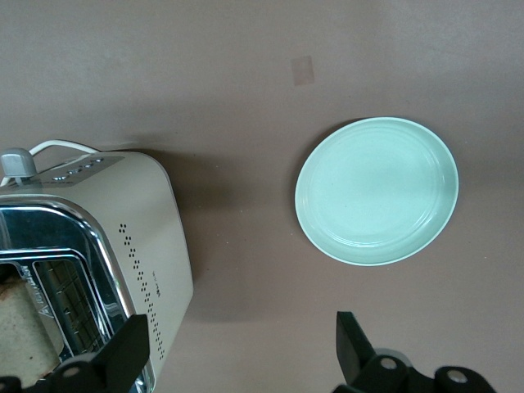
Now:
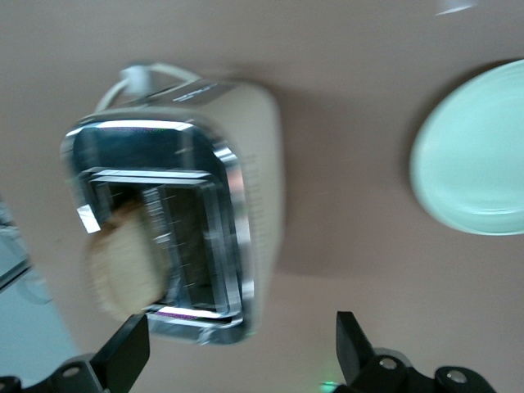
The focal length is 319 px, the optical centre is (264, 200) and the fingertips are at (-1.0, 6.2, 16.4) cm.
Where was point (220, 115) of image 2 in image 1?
[90, 192]
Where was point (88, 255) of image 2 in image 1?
out of view
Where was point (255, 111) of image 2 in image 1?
[136, 181]
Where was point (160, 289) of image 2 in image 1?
[53, 360]
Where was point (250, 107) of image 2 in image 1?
[133, 177]
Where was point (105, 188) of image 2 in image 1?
out of view
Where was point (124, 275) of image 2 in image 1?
[5, 353]
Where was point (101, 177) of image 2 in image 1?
out of view
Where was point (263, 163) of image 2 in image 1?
[142, 229]
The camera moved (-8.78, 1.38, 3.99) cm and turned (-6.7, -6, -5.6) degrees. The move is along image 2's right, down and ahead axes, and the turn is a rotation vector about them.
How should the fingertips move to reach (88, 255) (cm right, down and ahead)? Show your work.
In image 1: out of view, so can't triangulate
Estimated depth ≈ 24.8 cm
Right of the camera ≈ -13.9 cm
Down from the camera ≈ 4.4 cm
From the fingertips = (right, down, depth) - fingertips = (-13.9, 4.4, 24.8) - (-1.0, 6.2, 16.4) = (-12.9, -1.8, 8.4) cm
Between the fingers? no
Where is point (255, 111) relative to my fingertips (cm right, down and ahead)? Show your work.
In image 1: (136, 181)
Lens distortion: small
Corrected for the turn = (136, 181) rotated by (6.7, 6, 5.6) degrees = (176, 134)
Disparity in x = 176 - 255 = -79 px
Pixels from centre = 176 - 264 = -88 px
Depth = (focal length × move right - pixels from centre × move ahead) / disparity = (319 × (-8.78) - (-88) × 3.99) / (-79) = (-2800.82 - (-351.12)) / (-79) = -2449.7 / (-79) = 31.0 cm
Right of the camera = (x - centre x) × depth / focal length = (255 - 264) × 31.0 / 319 = -0.9 cm
Down from the camera = (y - centre y) × depth / focal length = (111 - 200) × 31.0 / 319 = -8.6 cm
From the fingertips = (right, down, depth) - fingertips = (-0.9, -8.6, 31.0) - (-1.0, 6.2, 16.4) = (0.1, -14.8, 14.6) cm
Between the fingers? no
